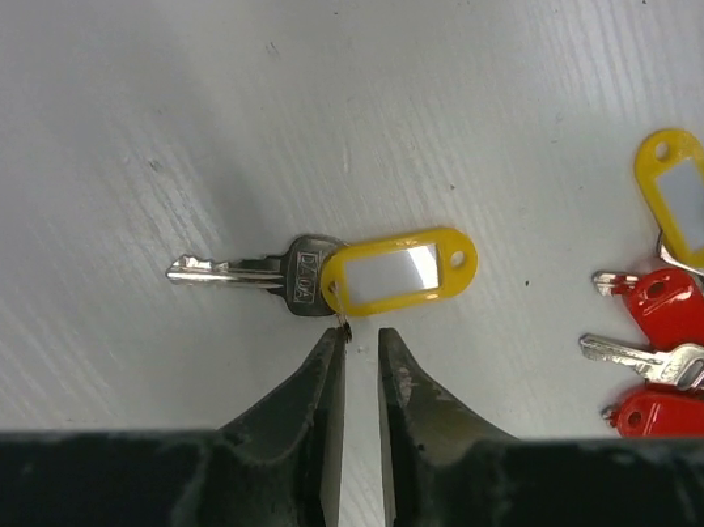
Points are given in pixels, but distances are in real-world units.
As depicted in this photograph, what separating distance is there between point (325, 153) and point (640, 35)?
3.90 inches

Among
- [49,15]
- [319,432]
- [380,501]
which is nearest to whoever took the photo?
[319,432]

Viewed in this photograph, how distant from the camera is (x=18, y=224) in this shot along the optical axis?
13.6 cm

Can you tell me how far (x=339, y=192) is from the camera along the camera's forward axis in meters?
0.15

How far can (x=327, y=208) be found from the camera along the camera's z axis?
14.7 centimetres

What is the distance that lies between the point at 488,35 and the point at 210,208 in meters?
0.09

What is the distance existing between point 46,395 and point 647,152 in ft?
0.64

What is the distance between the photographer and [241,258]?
0.15 m

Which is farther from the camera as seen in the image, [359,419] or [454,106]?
[359,419]

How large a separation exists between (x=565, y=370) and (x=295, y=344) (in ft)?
0.31

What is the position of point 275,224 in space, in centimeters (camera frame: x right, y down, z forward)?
(-2.2, -1.1, 14.6)

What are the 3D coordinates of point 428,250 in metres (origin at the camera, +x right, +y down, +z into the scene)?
(0.023, -0.004, 0.154)

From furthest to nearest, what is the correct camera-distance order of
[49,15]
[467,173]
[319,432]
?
[467,173]
[49,15]
[319,432]

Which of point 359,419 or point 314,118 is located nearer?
point 314,118

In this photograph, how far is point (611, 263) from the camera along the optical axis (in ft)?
0.55

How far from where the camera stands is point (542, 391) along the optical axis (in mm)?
177

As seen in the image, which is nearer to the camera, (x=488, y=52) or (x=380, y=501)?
(x=488, y=52)

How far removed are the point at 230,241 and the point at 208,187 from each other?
0.053ft

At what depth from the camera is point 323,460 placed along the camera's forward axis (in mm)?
70

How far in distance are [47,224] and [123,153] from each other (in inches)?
1.10

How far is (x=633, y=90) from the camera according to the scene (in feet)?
0.50

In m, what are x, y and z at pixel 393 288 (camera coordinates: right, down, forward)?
(0.013, 0.008, 0.157)

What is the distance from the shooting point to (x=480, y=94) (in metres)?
0.14
